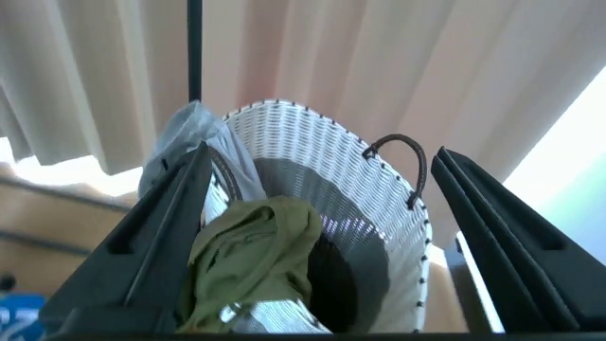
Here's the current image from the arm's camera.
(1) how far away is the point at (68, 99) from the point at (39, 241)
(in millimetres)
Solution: roughly 357 millimetres
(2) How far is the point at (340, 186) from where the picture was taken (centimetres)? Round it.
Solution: It's roughly 67 centimetres from the lens.
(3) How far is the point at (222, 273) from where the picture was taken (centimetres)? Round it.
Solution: The point at (222, 273) sits about 33 centimetres away.
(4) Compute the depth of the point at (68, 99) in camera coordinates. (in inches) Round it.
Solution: Estimated at 31 inches.
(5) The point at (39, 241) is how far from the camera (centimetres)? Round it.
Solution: Somewhere near 72 centimetres.
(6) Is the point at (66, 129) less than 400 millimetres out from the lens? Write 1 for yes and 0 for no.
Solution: 0
